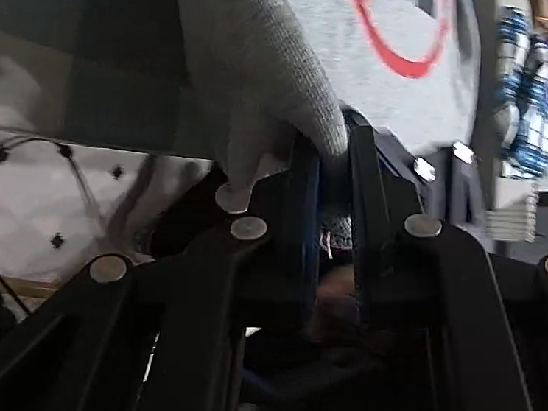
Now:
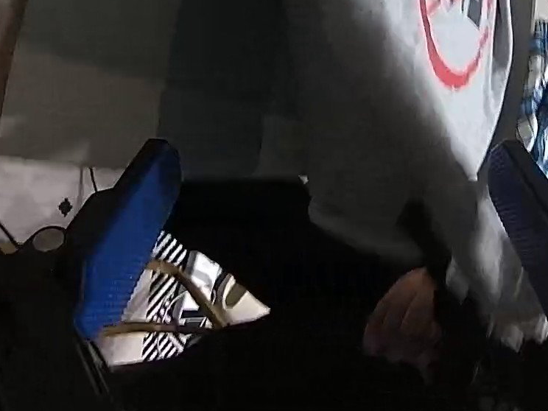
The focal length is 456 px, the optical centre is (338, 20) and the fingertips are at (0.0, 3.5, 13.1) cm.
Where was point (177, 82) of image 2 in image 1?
[86, 54]
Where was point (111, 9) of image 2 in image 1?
out of view
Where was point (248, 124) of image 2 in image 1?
[163, 96]
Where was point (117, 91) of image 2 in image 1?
[30, 58]
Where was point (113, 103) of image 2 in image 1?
[27, 68]
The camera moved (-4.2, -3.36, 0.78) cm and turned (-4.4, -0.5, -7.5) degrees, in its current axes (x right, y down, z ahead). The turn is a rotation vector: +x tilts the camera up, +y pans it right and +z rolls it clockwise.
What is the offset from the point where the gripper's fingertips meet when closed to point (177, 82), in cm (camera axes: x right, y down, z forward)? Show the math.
In image 1: (86, 54)
Lens distortion: significant, but it mostly cancels in the depth
Without the rotation = (86, 54) rotated by (4.4, 0.5, 7.5) degrees = (91, -14)
Shift in y = -14 - 82 = -96 px
Pixels from centre = -14 - 20 = -34 px
Depth = (focal length · move down - pixels from centre · move ahead) / shift = (456 · (-3.36) - (-34) · 0.78) / (-96) = (-1532.16 - (-26.52)) / (-96) = -1505.64 / (-96) = 15.7 cm
Right of the camera ≈ -5.8 cm
Down from the camera ≈ 2.3 cm
From the fingertips = (right, down, depth) - fingertips = (-5.8, 2.3, 15.7) - (0.0, 3.5, 13.1) = (-5.8, -1.2, 2.6) cm
Would the fingertips close on that exact spot? no
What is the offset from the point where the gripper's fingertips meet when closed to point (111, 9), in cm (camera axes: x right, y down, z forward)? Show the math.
In image 1: out of view, so can't triangulate
Estimated depth ≈ 12.7 cm
Right of the camera ≈ -6.9 cm
Down from the camera ≈ -0.3 cm
From the fingertips = (right, down, depth) - fingertips = (-6.9, -0.3, 12.7) - (0.0, 3.5, 13.1) = (-6.9, -3.8, -0.4) cm
Would the fingertips close on that exact spot? no
